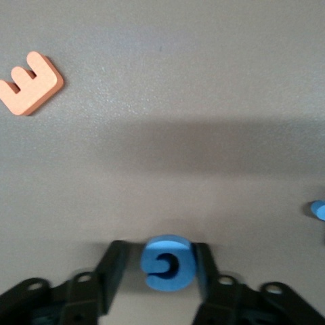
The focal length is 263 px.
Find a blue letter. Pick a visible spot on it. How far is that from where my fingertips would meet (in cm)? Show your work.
Where the fingertips would meet: at (159, 264), depth ≈ 16.4 cm
Blue letter: at (167, 262), depth ≈ 15.0 cm
Ahead = object depth - fingertip depth = 15.0 - 16.4 = -1.4 cm
Right of the fingertips ≈ 0.6 cm
Down from the fingertips ≈ -0.6 cm
Straight-line distance = √(ahead² + right² + down²) = √((-1.4)² + 0.6² + (-0.6)²) = 1.6 cm
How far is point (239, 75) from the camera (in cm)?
13.7
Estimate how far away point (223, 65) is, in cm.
13.7
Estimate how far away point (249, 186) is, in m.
0.146
